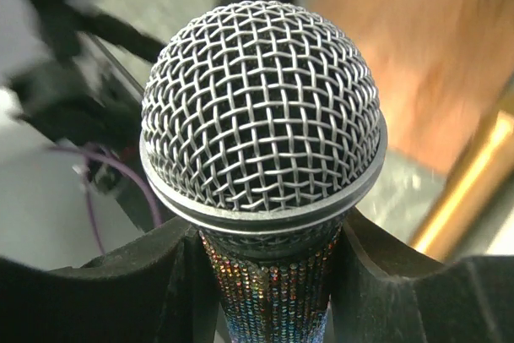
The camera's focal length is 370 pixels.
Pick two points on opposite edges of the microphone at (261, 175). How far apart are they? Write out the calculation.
Real span ≈ 4.5 cm
Edges: (147, 175), (377, 175)
Span in the image = 377 − 147 = 230 px
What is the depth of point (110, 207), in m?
0.505
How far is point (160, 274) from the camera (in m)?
0.066
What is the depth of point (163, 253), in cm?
7.8
